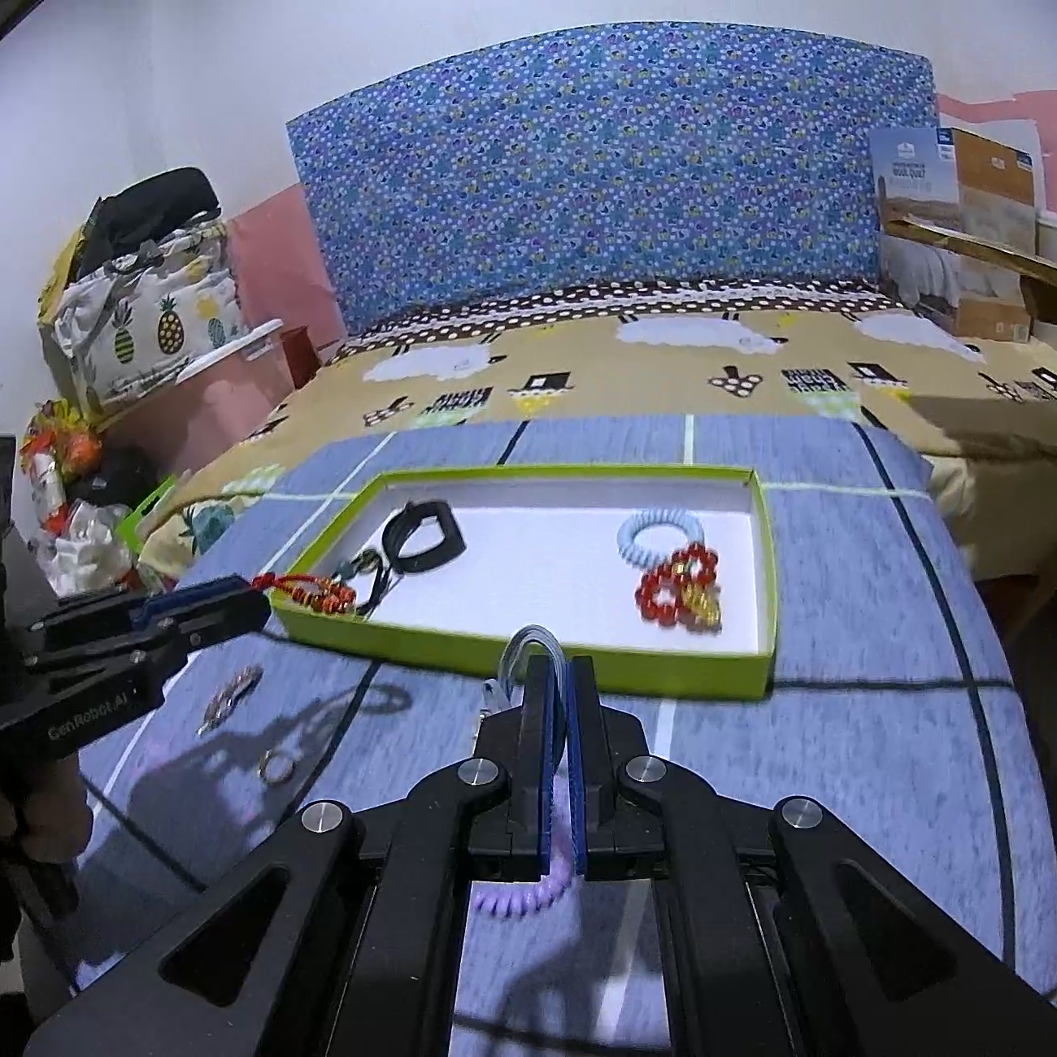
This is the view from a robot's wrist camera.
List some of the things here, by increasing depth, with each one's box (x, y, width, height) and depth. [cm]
1. purple spiral hair tie: [472, 781, 102, 137], 15.1 cm
2. red bead bracelet: [634, 542, 86, 88], 24.0 cm
3. silver hair clip: [198, 665, 65, 72], 24.7 cm
4. light blue hair tie: [617, 509, 88, 61], 28.6 cm
5. green and white box: [273, 465, 503, 235], 31.7 cm
6. black wristband: [382, 500, 84, 74], 34.1 cm

